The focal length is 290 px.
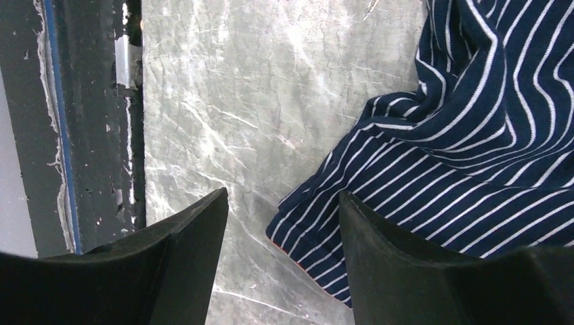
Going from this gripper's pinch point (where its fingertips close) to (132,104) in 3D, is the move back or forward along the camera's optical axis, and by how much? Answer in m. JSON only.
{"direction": "forward", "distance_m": 0.037}

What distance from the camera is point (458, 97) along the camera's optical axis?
10.0 cm

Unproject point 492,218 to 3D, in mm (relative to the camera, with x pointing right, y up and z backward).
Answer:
(85, -24, -124)

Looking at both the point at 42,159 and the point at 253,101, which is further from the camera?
the point at 42,159

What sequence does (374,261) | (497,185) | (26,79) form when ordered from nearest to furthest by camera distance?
(374,261) → (497,185) → (26,79)

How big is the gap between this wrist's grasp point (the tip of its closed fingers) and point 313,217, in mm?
21

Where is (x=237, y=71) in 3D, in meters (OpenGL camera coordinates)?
(-0.029, 0.047, -0.154)

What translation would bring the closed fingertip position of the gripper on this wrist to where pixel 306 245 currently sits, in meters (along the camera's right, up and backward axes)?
(0.013, -0.027, -0.010)

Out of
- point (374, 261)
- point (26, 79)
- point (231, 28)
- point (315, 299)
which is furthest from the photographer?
point (26, 79)

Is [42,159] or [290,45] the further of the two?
[42,159]

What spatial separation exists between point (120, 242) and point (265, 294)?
129 mm

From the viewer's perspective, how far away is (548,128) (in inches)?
4.21

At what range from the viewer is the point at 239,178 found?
17.3 centimetres

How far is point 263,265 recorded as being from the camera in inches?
7.28

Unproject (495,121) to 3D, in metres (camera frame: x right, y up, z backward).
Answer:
(0.068, 0.013, -0.098)

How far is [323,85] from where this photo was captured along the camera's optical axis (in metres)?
0.141

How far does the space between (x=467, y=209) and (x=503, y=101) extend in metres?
0.052

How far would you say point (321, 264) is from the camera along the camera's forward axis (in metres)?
0.159

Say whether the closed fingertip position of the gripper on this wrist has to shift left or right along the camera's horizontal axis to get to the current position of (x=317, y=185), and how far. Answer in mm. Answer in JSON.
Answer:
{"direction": "right", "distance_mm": 19}

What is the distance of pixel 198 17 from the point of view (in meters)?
0.154

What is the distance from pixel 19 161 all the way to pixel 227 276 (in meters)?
0.199

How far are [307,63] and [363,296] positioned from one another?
103mm

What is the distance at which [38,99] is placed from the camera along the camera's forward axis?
0.207 meters

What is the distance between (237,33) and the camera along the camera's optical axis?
0.488ft

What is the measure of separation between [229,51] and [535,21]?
0.426 feet

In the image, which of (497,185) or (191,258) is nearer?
(191,258)

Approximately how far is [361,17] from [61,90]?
201mm
